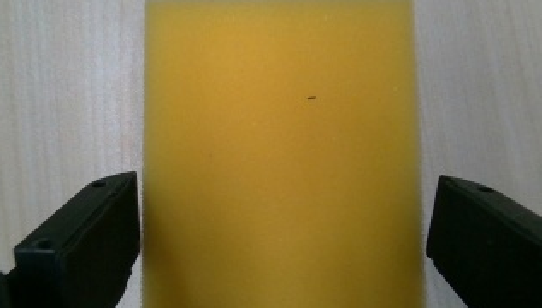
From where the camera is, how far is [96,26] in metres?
0.129

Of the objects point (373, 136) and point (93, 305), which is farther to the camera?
point (373, 136)

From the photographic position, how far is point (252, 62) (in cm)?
9.3

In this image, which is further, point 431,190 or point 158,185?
point 431,190

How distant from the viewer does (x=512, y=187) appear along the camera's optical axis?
0.423ft

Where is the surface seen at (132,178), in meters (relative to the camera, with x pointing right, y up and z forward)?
(-0.034, -0.006, 0.088)

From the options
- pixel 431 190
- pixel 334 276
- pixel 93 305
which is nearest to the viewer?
pixel 93 305

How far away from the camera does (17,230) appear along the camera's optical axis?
0.398ft

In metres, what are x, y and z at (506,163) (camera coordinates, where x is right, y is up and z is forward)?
(0.079, -0.003, 0.130)

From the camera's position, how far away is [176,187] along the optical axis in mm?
90

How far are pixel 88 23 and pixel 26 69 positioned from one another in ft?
0.090

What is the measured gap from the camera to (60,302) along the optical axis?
0.059 m

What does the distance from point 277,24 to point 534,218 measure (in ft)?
0.225

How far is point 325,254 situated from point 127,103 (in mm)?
84

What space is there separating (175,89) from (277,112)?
0.086 ft

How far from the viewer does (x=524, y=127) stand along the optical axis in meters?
0.131

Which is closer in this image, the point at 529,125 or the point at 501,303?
the point at 501,303

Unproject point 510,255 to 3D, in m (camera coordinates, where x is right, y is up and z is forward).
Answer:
(0.042, -0.018, 0.067)

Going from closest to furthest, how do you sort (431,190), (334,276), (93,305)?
(93,305)
(334,276)
(431,190)

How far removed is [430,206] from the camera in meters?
0.126

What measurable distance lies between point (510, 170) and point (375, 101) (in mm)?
68

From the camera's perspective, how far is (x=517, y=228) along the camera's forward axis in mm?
67

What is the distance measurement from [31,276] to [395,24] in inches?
3.78
